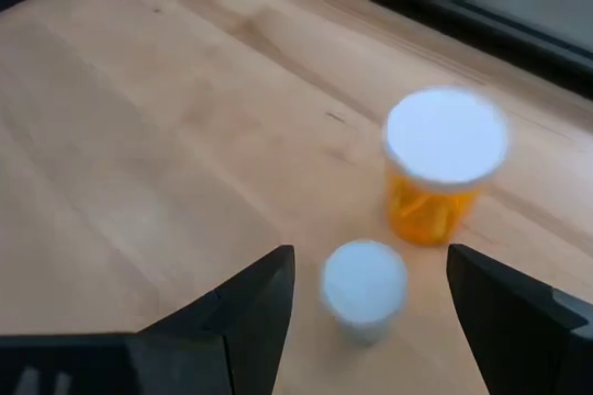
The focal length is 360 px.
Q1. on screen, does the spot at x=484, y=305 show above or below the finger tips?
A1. below

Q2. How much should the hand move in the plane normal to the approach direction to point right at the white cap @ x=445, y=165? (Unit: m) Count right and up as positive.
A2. [0.02, 0.02]

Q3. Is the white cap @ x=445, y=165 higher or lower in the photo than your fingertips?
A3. higher

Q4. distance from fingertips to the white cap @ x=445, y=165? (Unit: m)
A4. 0.04

